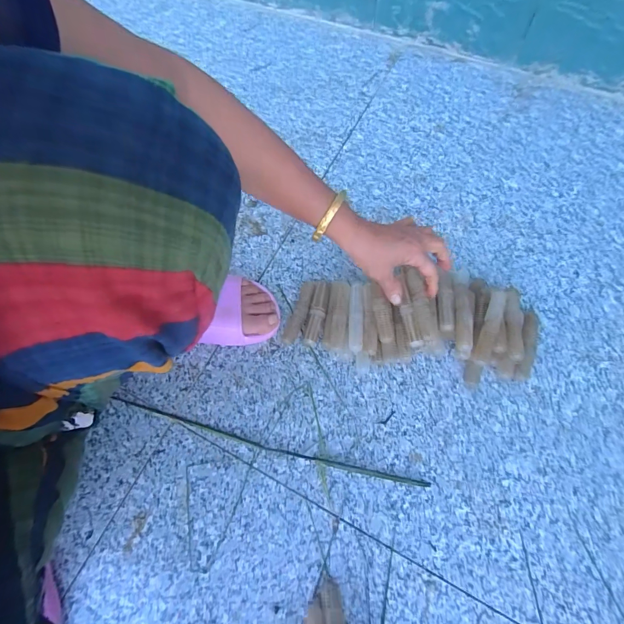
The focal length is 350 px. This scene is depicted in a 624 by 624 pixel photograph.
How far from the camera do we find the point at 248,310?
0.46m

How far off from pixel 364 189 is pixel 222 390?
381 millimetres

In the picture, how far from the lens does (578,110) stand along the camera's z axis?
621 millimetres

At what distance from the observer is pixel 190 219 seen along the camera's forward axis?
0.460 feet

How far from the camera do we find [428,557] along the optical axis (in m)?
0.38

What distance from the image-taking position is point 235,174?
0.17 m

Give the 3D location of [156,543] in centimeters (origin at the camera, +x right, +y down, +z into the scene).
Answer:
(-17.9, 26.7, 40.1)

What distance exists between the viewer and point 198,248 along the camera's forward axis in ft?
0.49

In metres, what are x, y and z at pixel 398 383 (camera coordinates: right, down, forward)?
(0.112, 0.093, 0.452)

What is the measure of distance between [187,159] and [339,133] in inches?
21.53

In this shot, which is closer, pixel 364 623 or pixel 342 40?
pixel 364 623

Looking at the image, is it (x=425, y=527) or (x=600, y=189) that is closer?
(x=425, y=527)

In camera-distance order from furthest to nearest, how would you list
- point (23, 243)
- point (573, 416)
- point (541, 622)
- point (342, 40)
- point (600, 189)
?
point (342, 40) → point (600, 189) → point (573, 416) → point (541, 622) → point (23, 243)

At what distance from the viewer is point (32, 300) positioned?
0.430ft

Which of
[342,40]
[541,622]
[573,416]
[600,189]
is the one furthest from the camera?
[342,40]

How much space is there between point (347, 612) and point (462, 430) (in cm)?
23.5

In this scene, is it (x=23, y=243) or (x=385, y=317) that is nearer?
(x=23, y=243)

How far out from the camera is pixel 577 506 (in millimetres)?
394

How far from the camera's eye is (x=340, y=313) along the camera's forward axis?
46.2 centimetres

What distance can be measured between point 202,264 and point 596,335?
0.53 metres

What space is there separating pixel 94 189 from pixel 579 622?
550 mm

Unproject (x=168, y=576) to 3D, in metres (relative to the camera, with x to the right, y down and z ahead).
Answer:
(-0.160, 0.296, 0.390)

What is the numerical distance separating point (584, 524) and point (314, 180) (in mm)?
476
